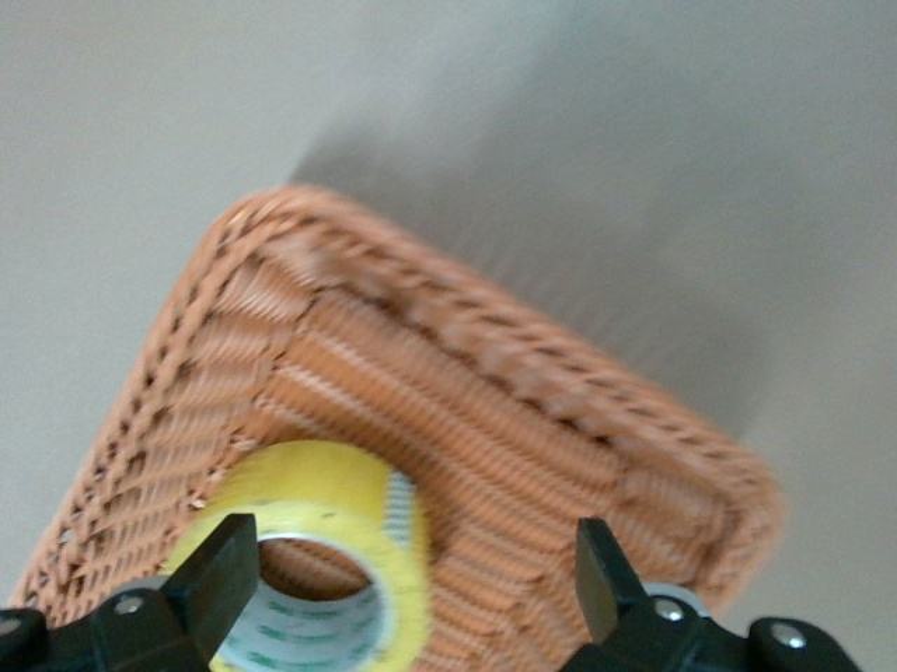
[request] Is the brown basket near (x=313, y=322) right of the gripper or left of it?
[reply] Left
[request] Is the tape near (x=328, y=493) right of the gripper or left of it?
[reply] Left
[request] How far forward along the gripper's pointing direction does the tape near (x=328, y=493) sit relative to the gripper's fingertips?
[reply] 56 mm
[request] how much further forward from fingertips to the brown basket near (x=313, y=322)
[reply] 90 mm
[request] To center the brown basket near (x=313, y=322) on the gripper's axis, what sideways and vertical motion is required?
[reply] Left 54 mm, up 63 mm
